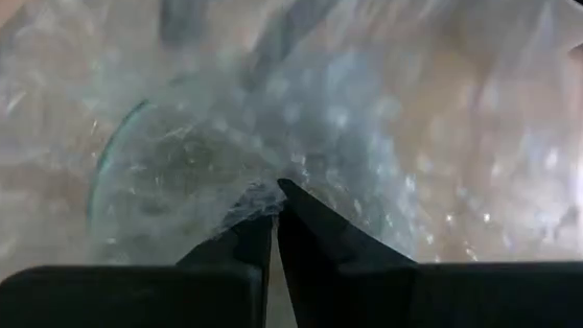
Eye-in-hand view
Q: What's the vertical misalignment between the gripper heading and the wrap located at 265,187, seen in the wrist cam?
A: 1.0 centimeters up.
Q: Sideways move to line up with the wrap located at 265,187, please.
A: Best guess: 0.6 centimeters left.
